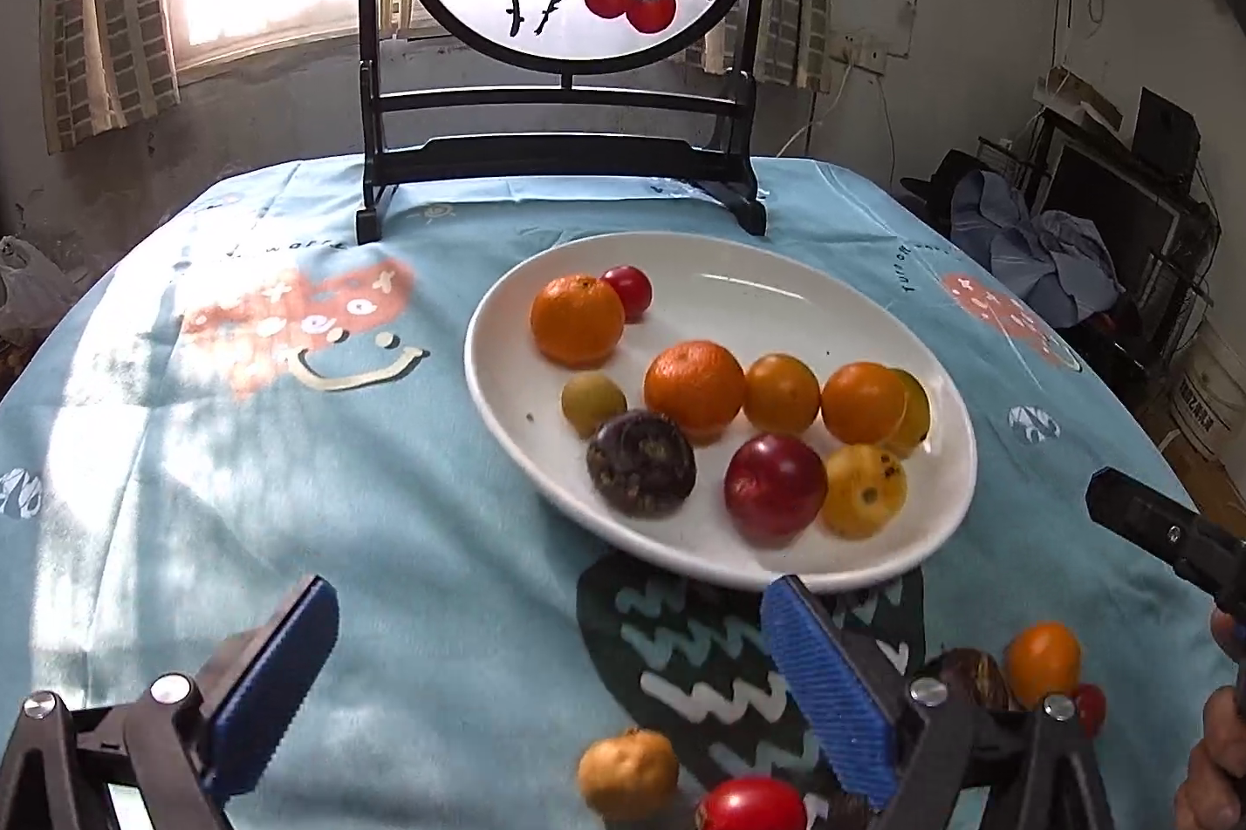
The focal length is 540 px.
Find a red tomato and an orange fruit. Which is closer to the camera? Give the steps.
Red tomato: at (749, 824), depth ≈ 10.5 cm
Orange fruit: at (579, 316), depth ≈ 24.9 cm
Compare the depths: 10.5 < 24.9
Answer: red tomato
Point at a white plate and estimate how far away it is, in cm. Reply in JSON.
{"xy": [739, 296], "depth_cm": 32.1}
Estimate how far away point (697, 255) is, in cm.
33.0
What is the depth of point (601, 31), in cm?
36.9
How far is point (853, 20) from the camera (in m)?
0.813
